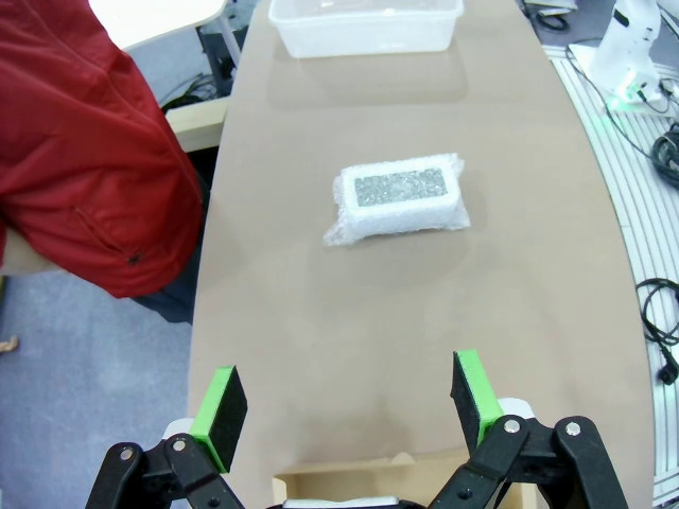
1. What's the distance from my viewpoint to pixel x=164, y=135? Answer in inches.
21.4 inches
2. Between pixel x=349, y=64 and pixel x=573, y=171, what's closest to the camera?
pixel x=573, y=171
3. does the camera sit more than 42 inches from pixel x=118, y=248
no
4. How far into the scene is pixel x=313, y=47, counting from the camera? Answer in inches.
23.6 inches
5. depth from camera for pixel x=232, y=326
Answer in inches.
18.3 inches
